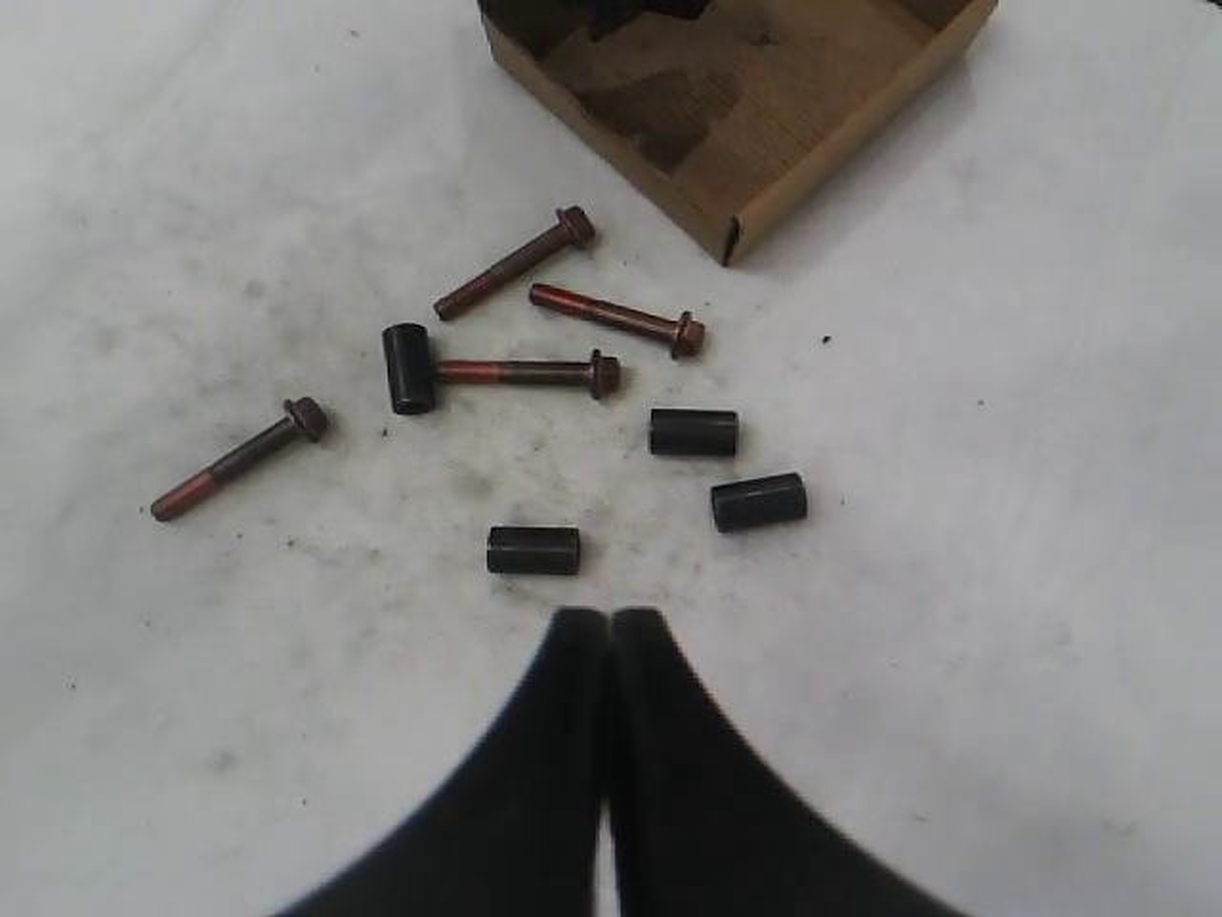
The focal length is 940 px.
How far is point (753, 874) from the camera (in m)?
0.065
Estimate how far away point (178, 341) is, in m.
0.395
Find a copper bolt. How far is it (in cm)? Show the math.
Pixel: (680, 335)
Opposite edges: (546, 309), (703, 339)
Apparent size = √((703 - 546)² + (339 - 309)²) = 160 px
Actual size ≈ 6.8 cm
Distance from the camera = focal length × actual size / apparent size = 940 × 6.8 / 160 = 40.0 cm
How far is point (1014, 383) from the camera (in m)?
0.373
